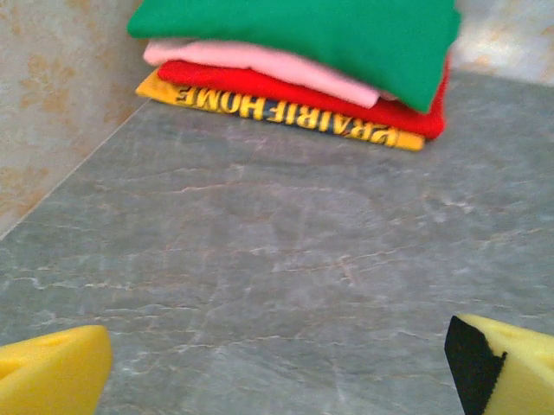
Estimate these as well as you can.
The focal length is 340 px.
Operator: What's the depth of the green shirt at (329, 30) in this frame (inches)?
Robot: 10.8 inches.
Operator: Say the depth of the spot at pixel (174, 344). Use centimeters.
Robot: 18.6 centimeters.
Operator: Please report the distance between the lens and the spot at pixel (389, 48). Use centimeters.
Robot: 27.4 centimeters.
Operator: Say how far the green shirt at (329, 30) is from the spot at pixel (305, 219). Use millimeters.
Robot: 156 millimeters.
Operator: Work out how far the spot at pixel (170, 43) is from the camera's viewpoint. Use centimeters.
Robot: 31.3 centimeters.
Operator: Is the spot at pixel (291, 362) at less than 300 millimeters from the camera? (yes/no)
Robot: Yes.
